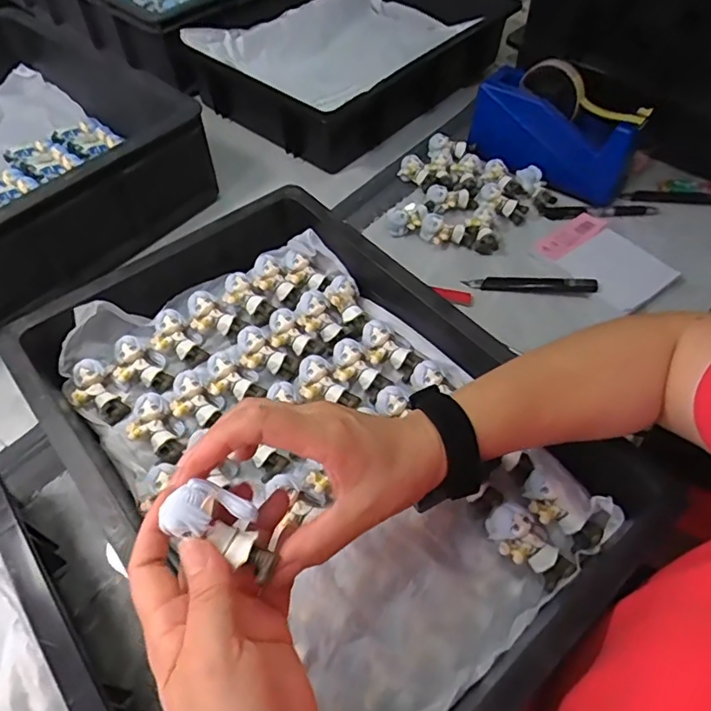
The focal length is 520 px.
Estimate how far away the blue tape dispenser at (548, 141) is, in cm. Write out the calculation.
Endpoints: (479, 86), (633, 154)
Actual span ≈ 20.0 cm
Apparent span = √((633 − 479)² + (154 − 86)²) = 168 px
Depth = focal length × actual span ÷ apparent span = 520 × 20.0 ÷ 168 = 61.9 cm
